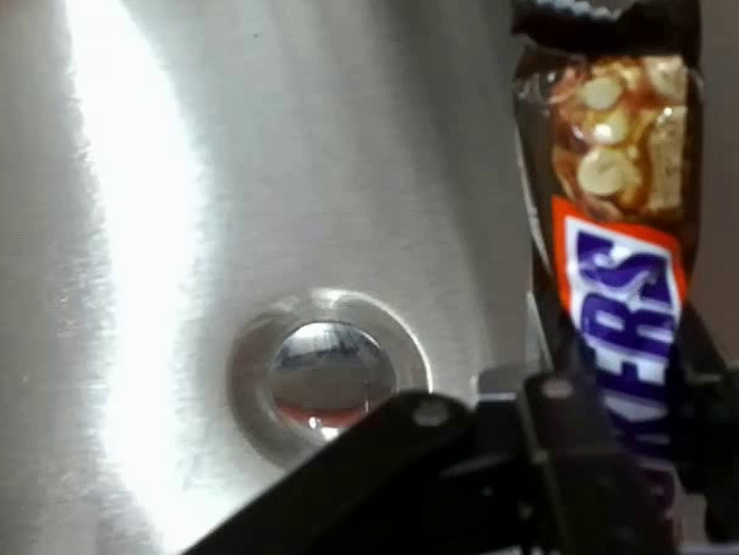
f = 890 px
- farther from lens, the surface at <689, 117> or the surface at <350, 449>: the surface at <689, 117>
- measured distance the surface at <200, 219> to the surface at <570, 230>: 0.174m
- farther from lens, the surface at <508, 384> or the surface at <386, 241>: the surface at <386, 241>
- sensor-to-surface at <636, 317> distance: 0.142m
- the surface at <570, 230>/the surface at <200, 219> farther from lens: the surface at <200, 219>
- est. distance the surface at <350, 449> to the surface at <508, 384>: 0.033m
